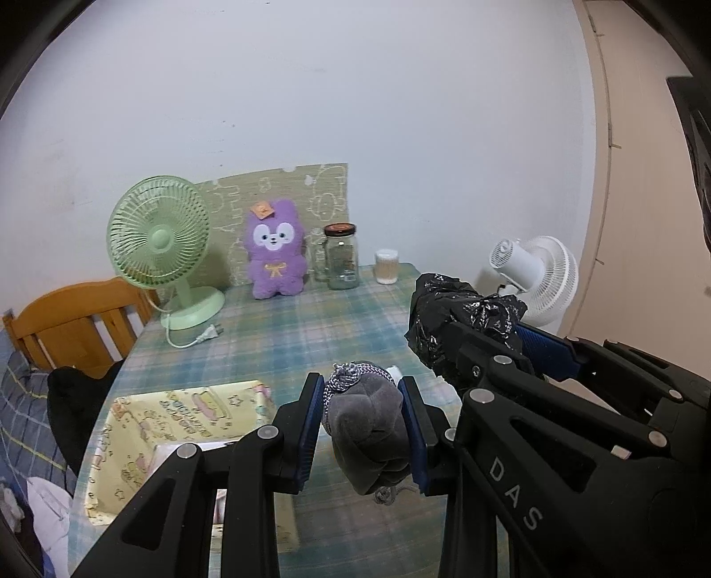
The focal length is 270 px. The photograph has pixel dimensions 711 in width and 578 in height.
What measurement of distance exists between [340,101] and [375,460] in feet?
2.28

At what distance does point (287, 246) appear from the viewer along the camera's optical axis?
0.58m

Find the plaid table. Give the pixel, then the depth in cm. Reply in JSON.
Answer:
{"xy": [285, 338], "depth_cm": 47.9}

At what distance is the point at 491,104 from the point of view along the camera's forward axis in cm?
57.2

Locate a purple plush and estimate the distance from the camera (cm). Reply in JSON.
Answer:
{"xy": [275, 253], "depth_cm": 56.9}

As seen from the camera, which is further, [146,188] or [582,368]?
[146,188]

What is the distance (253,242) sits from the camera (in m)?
0.57

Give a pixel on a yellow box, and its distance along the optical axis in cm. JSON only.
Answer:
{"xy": [186, 423], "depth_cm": 24.8}

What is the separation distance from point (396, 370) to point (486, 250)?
64.8 cm

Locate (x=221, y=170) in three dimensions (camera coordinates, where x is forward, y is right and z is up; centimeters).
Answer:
(52.4, -32.1, 33.2)

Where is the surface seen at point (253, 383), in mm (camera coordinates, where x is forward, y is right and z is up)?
(256, -105, -73)

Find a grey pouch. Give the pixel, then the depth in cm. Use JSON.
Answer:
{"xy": [366, 429], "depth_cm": 9.6}

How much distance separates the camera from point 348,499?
0.777ft

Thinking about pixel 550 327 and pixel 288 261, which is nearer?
pixel 288 261

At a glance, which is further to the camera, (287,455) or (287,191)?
(287,191)

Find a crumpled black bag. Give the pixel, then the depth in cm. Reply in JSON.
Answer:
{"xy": [461, 311], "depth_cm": 13.2}

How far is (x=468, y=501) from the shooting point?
4.8 cm

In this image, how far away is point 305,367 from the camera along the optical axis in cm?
41.4

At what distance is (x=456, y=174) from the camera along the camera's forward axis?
0.67m

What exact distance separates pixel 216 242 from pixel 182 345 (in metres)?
0.28

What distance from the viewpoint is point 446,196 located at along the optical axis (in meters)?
0.70

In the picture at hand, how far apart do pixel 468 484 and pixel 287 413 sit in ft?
0.21
